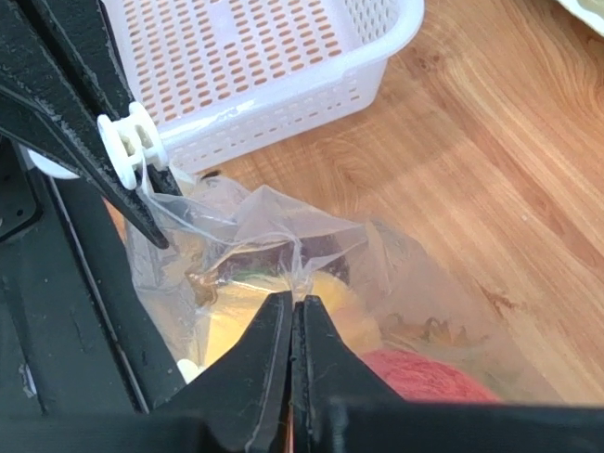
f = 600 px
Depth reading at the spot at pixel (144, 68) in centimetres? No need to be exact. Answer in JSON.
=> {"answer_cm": 52}
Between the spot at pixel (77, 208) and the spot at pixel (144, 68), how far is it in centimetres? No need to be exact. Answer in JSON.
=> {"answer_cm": 13}
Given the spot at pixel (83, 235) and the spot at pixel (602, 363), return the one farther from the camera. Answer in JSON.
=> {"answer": "spot at pixel (83, 235)"}
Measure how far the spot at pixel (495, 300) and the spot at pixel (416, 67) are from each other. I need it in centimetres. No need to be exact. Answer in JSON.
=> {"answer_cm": 19}
